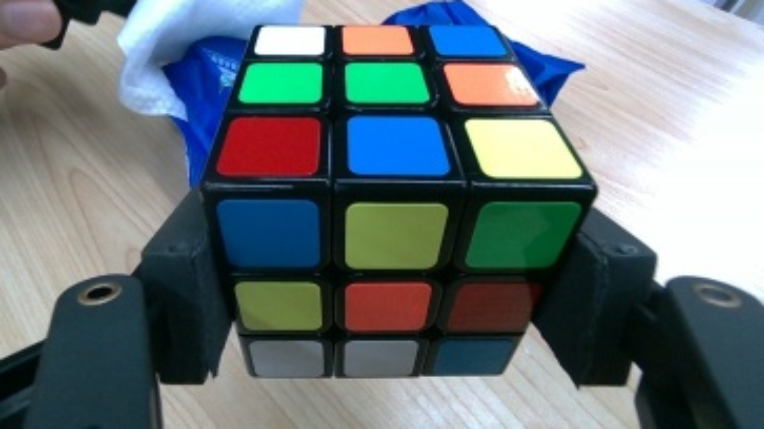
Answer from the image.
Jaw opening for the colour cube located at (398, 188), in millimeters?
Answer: 58 millimeters, roughly.
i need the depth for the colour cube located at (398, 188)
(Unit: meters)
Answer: 0.068 meters, roughly.
